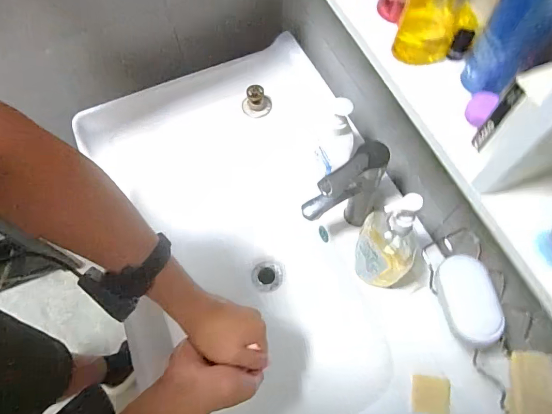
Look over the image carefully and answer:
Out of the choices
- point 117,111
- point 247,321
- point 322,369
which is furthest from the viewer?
point 117,111

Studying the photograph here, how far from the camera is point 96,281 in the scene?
1.401ft

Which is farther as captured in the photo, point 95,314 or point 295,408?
point 95,314

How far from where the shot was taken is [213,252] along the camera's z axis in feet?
2.513

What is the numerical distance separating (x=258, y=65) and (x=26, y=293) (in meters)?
1.182

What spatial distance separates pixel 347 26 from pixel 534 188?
0.219 m

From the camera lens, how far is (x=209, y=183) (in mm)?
804

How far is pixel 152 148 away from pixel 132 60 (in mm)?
211

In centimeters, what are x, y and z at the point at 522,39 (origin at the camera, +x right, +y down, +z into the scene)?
(17.0, -11.6, 26.2)

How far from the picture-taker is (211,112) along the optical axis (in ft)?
2.585

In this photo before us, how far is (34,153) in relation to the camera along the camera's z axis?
1.072 ft

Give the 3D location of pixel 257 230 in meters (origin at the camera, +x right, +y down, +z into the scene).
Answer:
(-0.039, 0.049, 0.787)

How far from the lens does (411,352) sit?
0.578 m

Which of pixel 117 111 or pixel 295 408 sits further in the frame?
pixel 117 111

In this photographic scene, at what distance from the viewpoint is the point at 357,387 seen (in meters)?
0.567

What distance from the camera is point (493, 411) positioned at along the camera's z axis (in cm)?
49.0

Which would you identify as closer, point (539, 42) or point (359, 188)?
point (539, 42)

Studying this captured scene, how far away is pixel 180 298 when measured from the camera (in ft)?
1.459

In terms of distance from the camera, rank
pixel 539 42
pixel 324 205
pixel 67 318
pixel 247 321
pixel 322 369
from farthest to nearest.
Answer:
pixel 67 318
pixel 322 369
pixel 324 205
pixel 247 321
pixel 539 42

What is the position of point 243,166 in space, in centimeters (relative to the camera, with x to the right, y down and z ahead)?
(-7.0, -8.6, 80.7)

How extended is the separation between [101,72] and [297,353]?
700mm

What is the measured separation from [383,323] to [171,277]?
370 millimetres

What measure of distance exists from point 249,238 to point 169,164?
0.744 ft
